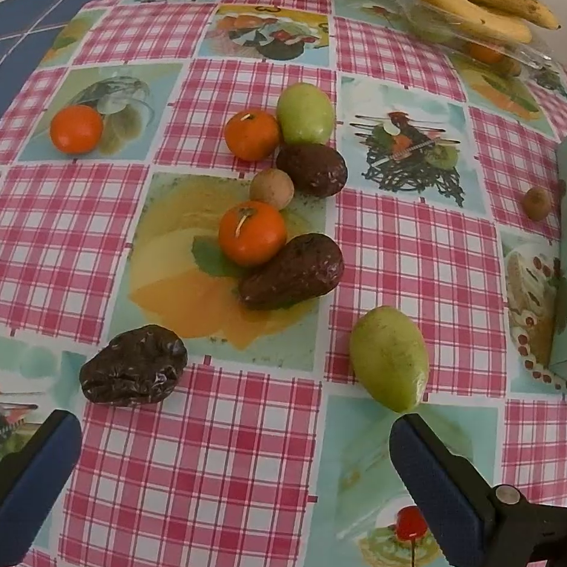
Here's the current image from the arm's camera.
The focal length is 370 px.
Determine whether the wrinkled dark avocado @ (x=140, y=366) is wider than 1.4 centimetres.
Yep
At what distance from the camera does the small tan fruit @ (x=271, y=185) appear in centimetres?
About 19.9 centimetres from the camera.
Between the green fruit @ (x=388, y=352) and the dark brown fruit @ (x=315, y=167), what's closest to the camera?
I'd say the green fruit.
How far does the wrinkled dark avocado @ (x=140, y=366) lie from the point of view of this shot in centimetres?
16.3 centimetres.
